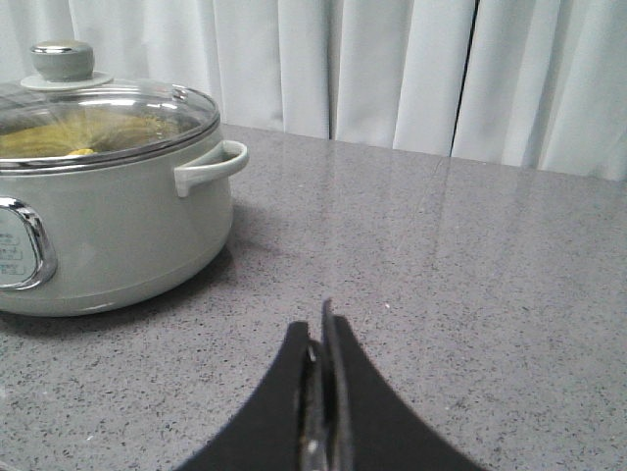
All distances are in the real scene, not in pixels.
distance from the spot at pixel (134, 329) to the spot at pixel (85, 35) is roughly 74.4 centimeters
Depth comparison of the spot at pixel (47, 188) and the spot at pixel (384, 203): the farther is the spot at pixel (384, 203).
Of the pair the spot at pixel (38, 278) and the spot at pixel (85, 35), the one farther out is the spot at pixel (85, 35).
